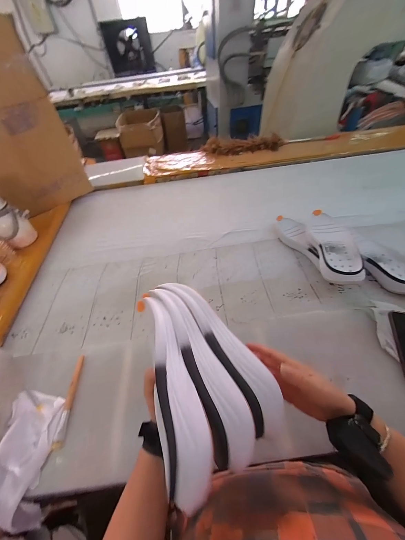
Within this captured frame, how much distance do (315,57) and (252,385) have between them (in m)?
1.381

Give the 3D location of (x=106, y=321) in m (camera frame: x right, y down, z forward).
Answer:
(-0.268, 0.144, 0.607)

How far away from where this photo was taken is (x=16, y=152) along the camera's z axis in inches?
29.44

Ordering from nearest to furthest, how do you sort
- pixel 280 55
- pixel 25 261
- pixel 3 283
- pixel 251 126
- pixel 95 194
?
pixel 3 283 < pixel 25 261 < pixel 95 194 < pixel 280 55 < pixel 251 126

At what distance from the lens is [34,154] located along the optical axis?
2.560 feet

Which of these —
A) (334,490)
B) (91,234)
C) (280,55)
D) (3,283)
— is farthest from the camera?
(280,55)

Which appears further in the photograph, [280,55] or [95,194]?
[280,55]

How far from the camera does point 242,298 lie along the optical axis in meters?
0.624

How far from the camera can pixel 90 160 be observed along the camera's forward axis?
1245 millimetres

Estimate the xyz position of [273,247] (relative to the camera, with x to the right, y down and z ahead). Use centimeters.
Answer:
(23.9, -7.5, 72.5)

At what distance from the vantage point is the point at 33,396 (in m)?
0.456

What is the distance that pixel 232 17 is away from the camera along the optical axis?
1.529 m

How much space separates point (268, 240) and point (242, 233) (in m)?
0.095

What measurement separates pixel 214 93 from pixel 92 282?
2193 millimetres

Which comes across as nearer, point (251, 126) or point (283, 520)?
point (283, 520)

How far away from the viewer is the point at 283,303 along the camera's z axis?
602 millimetres

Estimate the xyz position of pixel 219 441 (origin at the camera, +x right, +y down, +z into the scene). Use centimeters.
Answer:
(1.9, 18.7, 23.6)

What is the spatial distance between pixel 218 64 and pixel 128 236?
178.7 cm

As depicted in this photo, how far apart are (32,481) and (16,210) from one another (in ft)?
2.355

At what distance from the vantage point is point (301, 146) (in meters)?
1.174

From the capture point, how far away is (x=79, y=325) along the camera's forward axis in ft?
1.969

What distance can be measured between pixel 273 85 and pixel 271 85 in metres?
0.029

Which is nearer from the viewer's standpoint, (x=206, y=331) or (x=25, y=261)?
(x=206, y=331)
